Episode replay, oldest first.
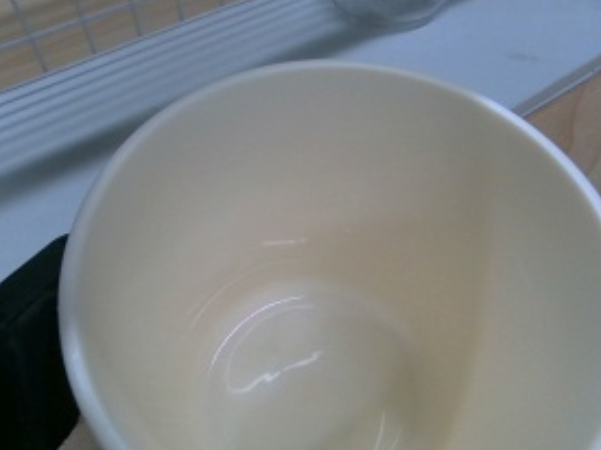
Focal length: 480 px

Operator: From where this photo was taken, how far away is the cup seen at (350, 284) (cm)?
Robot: 12.7 centimeters
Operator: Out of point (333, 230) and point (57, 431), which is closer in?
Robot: point (57, 431)
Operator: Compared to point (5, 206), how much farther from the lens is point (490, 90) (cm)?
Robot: 4.4 centimeters
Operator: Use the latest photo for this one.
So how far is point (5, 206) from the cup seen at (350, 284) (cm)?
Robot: 13.8 centimeters
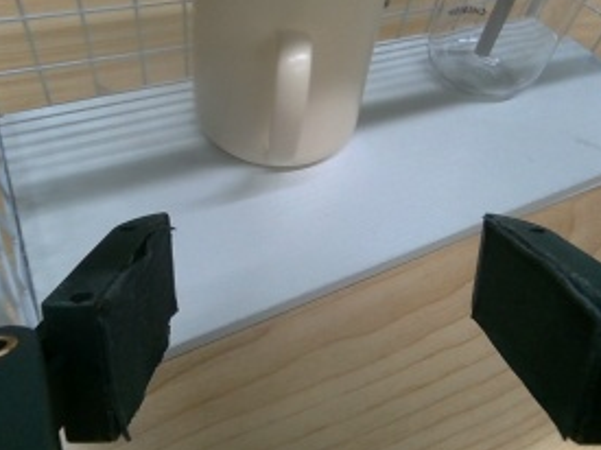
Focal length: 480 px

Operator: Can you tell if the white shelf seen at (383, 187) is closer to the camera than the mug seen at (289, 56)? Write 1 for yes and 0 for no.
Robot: 0
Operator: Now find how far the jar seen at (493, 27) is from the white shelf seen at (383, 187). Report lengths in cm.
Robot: 11.5 centimeters
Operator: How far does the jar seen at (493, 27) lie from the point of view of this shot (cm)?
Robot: 26.4 centimeters
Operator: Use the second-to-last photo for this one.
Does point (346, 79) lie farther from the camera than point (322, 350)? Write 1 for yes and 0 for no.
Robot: 0
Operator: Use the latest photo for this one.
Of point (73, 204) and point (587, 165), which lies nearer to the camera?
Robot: point (73, 204)
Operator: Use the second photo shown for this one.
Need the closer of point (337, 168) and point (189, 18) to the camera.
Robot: point (337, 168)
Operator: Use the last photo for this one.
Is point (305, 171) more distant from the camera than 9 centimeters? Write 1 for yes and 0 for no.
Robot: 1
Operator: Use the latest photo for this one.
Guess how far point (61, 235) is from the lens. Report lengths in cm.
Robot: 19.2 centimeters
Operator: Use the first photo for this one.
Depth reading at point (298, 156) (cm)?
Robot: 10.1 centimeters
